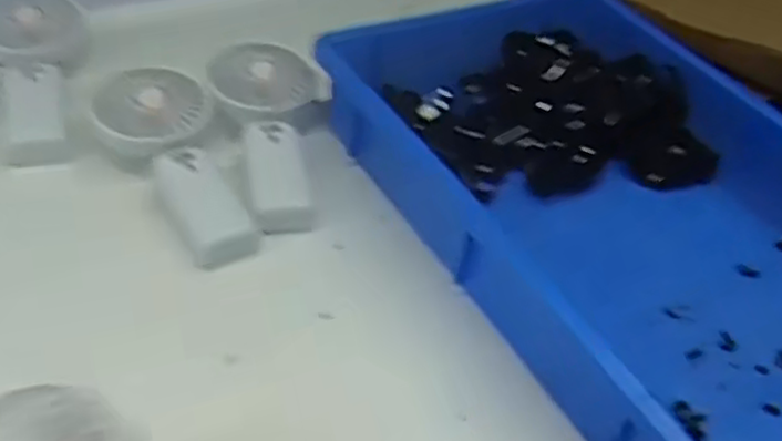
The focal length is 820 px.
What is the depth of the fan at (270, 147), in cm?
61.5
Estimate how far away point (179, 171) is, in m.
0.569
